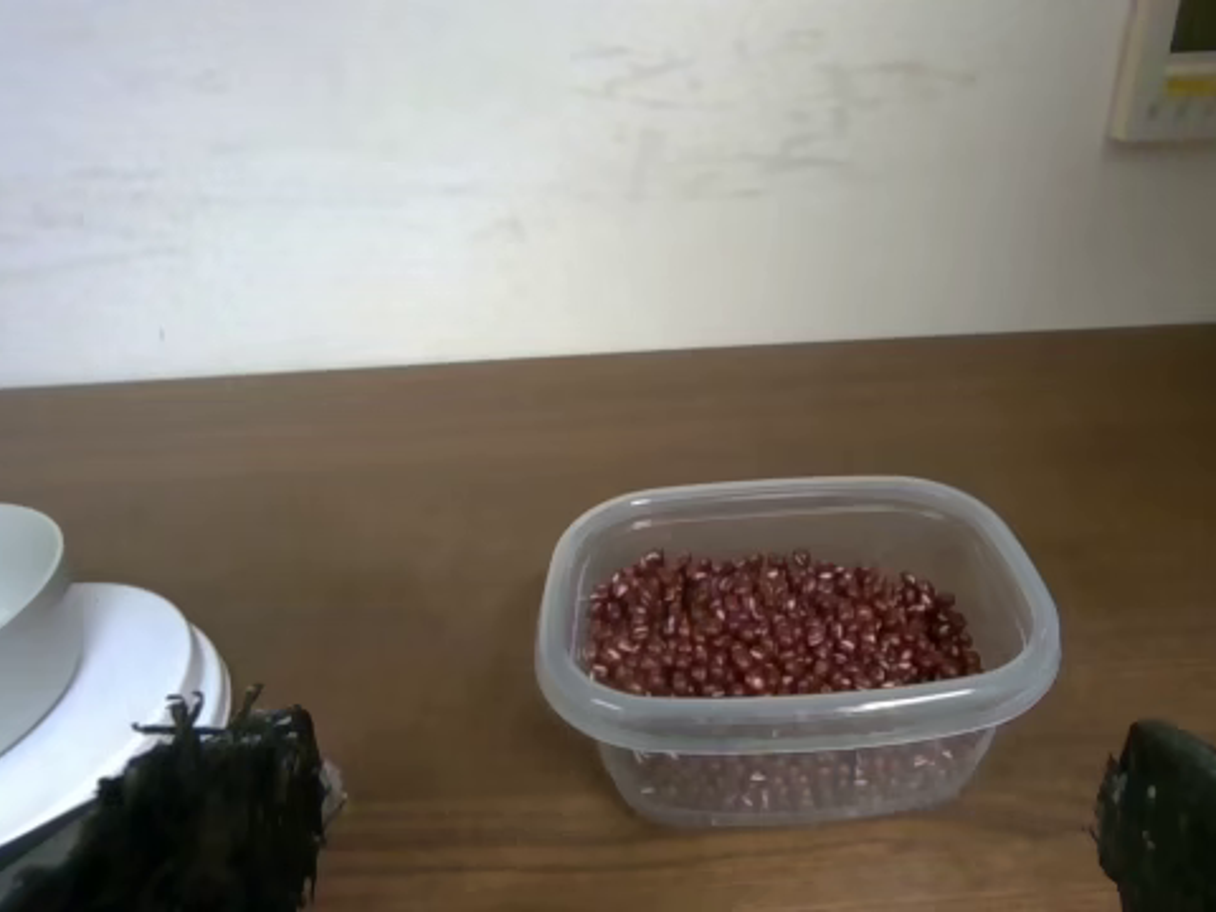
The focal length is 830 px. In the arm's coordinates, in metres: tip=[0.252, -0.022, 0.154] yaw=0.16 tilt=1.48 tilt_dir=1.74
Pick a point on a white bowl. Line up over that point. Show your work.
White bowl: pixel (3, 644)
Where the gripper would land: below the image
Gap right in the image: about -0.220 m
Gap up in the image: about 0.117 m
Image right, in the arm's axes = (cos(yaw), sin(yaw)) = (cos(0.16), sin(0.16)) = (0.987, 0.159)
Image up, in the arm's axes = (-sin(yaw), cos(yaw)) = (-0.159, 0.987)
Move = gap right * image right + gap up * image up = -0.220 * (0.987, 0.159) + 0.117 * (-0.159, 0.987) = (-0.236, 0.080) m
Target = tip + move = (0.252, -0.022) + (-0.236, 0.080) = (0.016, 0.058) m
Length of the move = sqrt((-0.236)^2 + 0.080^2) = 0.249 m
Lined up to begin with (within 0.02 m)? 0.249 >= 0.02, so no
